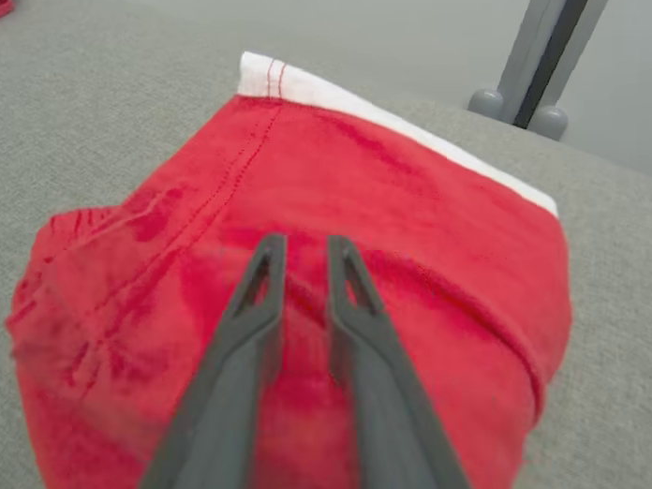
Checking the surface at [111, 94] against the surface at [593, 432], the farther from the camera turns out to be the surface at [111, 94].
Checking the surface at [573, 367] against the surface at [198, 42], the farther from the camera turns out to be the surface at [198, 42].
Checking the surface at [528, 371] against the surface at [533, 200], the farther from the camera turns out to be the surface at [533, 200].
The image puts the surface at [538, 379] at a depth of 11 centimetres.
The distance from the surface at [111, 94] to the surface at [533, 200] is 25 centimetres.
Measured point to point, the surface at [573, 367] and the surface at [593, 432] are 2 centimetres apart.
